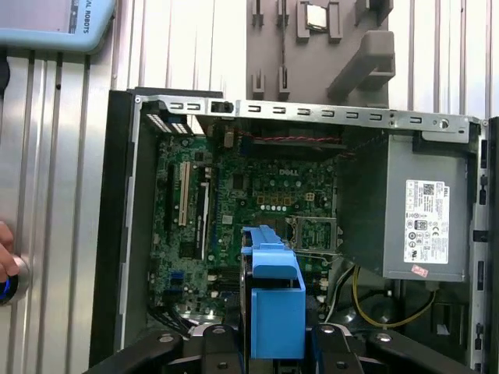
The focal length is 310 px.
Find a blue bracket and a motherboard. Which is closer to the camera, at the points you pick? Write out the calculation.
Blue bracket: pixel (277, 308), depth ≈ 11.8 cm
Motherboard: pixel (198, 214), depth ≈ 35.5 cm
Depths: 11.8 < 35.5
Closer: blue bracket
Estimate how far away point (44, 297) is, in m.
0.43
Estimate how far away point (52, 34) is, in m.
0.41
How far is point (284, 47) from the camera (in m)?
0.45
